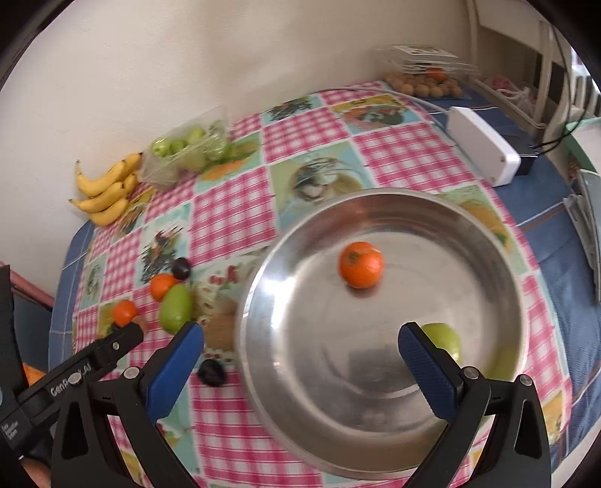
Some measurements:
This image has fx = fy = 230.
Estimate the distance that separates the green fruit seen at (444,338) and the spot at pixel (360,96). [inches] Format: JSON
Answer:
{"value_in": 15.6}
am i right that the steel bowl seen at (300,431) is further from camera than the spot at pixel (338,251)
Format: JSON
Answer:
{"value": false}
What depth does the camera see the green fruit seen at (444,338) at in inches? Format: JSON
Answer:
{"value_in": 4.8}
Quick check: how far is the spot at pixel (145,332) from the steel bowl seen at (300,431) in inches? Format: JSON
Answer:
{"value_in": 8.5}
